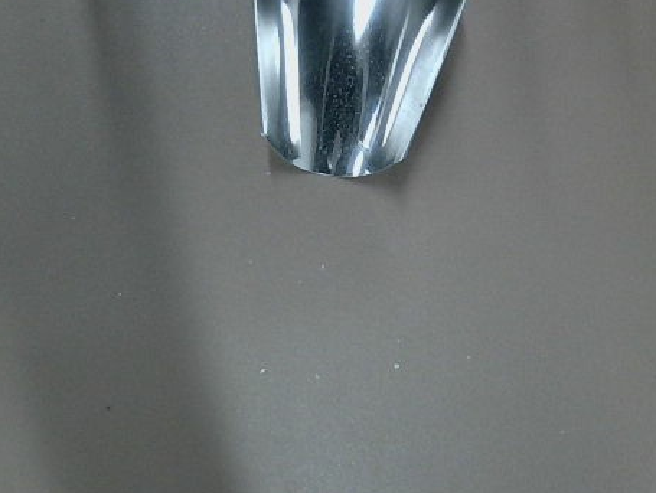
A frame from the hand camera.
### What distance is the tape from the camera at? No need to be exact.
Not in the image.

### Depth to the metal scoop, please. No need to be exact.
Roughly 30 cm.

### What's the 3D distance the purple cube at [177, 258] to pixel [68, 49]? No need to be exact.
Purple cube not visible.

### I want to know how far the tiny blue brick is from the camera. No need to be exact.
Not visible.

